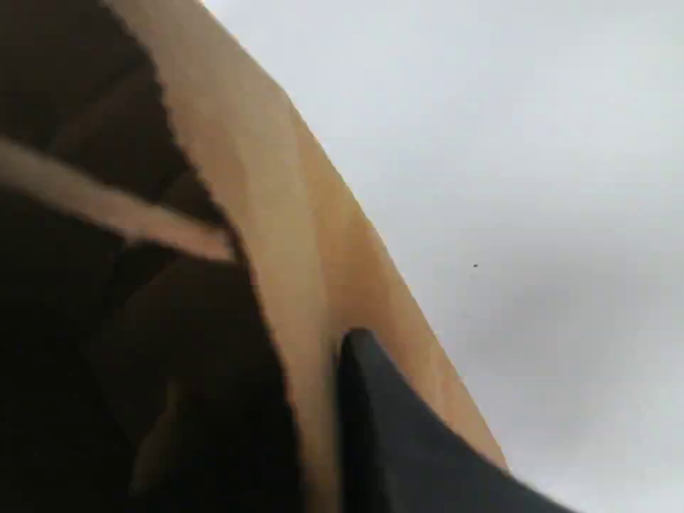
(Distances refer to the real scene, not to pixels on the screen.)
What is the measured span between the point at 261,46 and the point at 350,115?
0.229ft

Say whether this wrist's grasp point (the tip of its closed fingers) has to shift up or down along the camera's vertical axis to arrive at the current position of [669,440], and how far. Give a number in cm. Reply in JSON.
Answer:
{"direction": "down", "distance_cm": 5.9}

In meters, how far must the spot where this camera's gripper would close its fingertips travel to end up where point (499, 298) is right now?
0.218

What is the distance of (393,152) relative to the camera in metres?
0.349

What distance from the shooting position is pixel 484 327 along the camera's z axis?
0.324 m

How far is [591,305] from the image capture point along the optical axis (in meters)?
0.315

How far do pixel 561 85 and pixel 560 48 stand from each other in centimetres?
2.1

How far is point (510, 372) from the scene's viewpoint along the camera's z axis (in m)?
0.318

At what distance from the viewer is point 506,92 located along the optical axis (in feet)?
1.117

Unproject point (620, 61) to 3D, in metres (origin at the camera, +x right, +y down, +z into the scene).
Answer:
(0.143, -0.100, 0.330)

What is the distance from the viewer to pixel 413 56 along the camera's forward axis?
355 mm

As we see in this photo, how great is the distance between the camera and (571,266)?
0.320 m

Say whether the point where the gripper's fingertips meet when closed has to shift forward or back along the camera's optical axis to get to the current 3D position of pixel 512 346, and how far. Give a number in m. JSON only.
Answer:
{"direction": "forward", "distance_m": 0.197}

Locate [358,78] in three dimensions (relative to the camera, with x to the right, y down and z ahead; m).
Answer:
(0.009, -0.100, 0.360)

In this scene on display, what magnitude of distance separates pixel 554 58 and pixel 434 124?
0.070 m

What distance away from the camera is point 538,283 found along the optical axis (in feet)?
1.056

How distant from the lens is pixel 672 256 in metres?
0.311

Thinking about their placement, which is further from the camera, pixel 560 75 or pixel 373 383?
pixel 560 75

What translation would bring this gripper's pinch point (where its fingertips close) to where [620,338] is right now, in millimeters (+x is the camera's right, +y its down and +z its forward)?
(132, 16, 188)

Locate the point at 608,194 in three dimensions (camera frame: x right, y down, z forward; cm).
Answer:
(13.1, -3.1, 32.1)

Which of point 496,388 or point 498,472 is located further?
point 496,388

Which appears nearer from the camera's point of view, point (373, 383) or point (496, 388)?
point (373, 383)

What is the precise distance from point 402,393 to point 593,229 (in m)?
0.258

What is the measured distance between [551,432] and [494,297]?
6.7cm

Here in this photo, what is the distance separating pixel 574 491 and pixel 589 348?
6.4 centimetres
